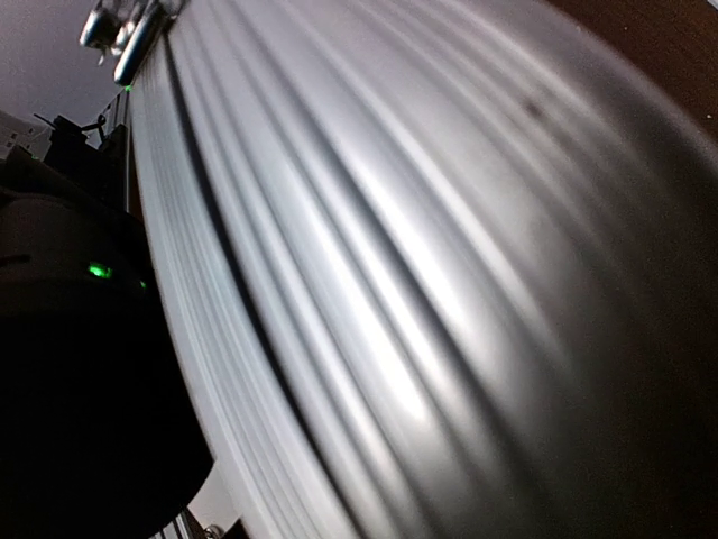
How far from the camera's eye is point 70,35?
442 mm

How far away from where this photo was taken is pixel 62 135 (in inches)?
15.12

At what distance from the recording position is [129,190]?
1.439 ft

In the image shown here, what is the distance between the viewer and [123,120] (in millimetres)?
507

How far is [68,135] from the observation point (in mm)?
398

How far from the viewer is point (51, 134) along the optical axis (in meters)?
0.362
